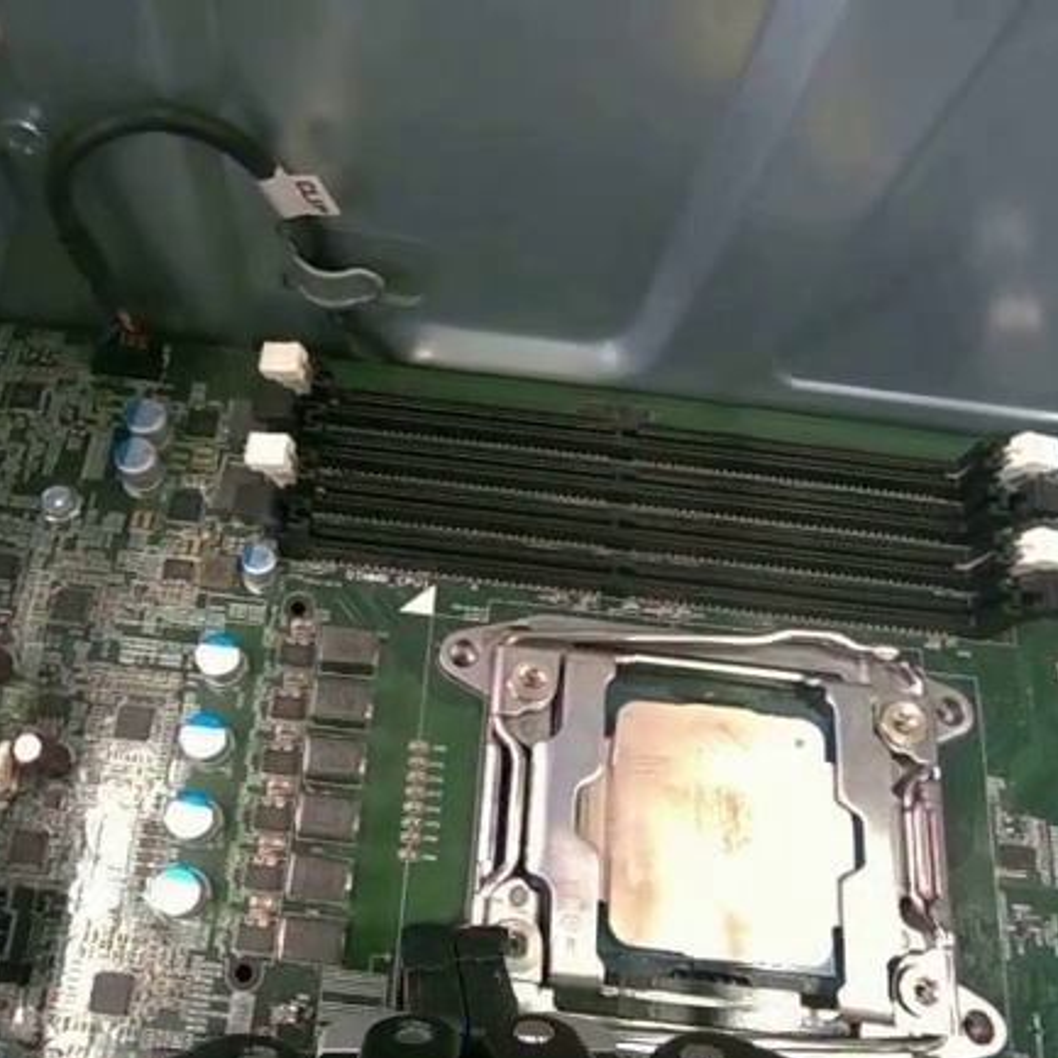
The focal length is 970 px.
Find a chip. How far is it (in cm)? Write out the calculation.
Pixel: (343, 702)
Edge pixels: (314, 698), (372, 705)
Size in the image = √((372 - 314)² + (705 - 698)²) = 58 px
Physical size ≈ 1.0 cm
Depth = focal length · physical size / size in the image = 970 · 1.0 / 58 = 16.7 cm
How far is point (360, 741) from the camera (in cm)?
17.3
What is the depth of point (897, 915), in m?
0.165
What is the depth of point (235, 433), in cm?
19.8
